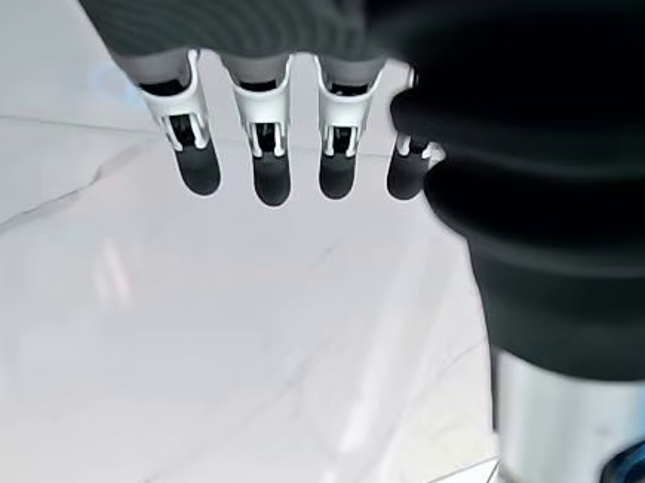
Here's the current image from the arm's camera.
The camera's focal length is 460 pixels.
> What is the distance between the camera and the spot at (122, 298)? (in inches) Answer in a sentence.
The distance from the camera to the spot at (122, 298) is 21.0 inches.
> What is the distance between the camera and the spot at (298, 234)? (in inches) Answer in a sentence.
The distance from the camera to the spot at (298, 234) is 24.3 inches.
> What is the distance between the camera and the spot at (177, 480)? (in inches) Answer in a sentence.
The distance from the camera to the spot at (177, 480) is 27.2 inches.
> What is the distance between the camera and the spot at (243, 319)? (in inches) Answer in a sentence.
The distance from the camera to the spot at (243, 319) is 24.7 inches.
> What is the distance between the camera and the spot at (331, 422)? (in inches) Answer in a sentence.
The distance from the camera to the spot at (331, 422) is 32.5 inches.
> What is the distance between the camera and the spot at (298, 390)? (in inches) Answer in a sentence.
The distance from the camera to the spot at (298, 390) is 29.3 inches.
